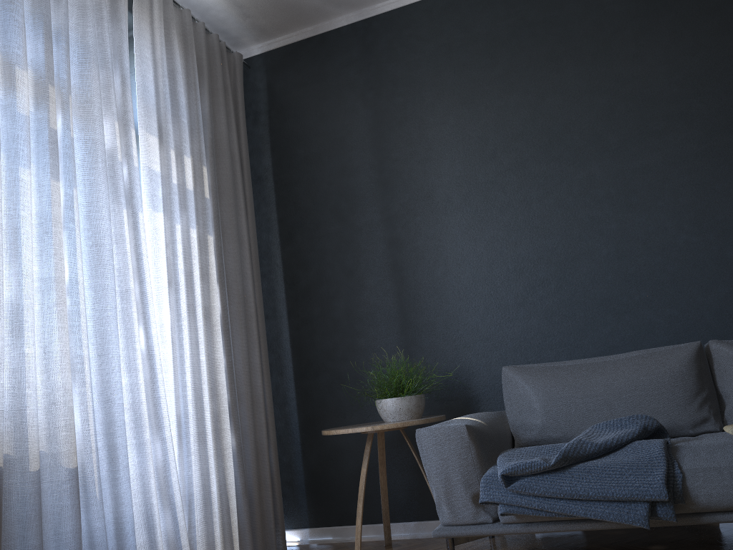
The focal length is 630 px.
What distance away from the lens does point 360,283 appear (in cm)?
357

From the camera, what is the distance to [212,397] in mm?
2863

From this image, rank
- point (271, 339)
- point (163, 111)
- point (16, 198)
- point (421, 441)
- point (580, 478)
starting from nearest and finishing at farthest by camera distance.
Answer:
point (16, 198), point (580, 478), point (421, 441), point (163, 111), point (271, 339)

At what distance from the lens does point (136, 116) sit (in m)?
3.18

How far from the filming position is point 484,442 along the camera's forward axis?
2477mm

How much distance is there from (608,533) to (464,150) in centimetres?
203

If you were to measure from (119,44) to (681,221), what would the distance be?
266 centimetres

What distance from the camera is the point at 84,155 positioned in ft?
7.74

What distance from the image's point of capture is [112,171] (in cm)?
245

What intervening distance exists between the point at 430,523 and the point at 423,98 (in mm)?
2303

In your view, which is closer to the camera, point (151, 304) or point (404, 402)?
point (151, 304)

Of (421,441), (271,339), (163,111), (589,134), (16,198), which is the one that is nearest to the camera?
(16,198)

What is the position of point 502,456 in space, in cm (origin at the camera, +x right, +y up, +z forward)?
(51, -64, 238)

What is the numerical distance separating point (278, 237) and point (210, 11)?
134 centimetres

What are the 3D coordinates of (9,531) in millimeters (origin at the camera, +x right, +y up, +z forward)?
(-1021, -705, 1816)

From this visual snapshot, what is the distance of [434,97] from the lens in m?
3.57

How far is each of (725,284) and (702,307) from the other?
145 millimetres

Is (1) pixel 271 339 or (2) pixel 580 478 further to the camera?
(1) pixel 271 339

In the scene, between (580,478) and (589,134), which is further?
(589,134)

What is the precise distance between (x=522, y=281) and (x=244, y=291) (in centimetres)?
144

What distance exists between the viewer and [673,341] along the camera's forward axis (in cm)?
299

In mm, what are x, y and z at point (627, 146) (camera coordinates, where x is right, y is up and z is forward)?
(1306, 694, 3177)

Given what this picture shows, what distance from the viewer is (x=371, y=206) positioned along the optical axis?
3.61m
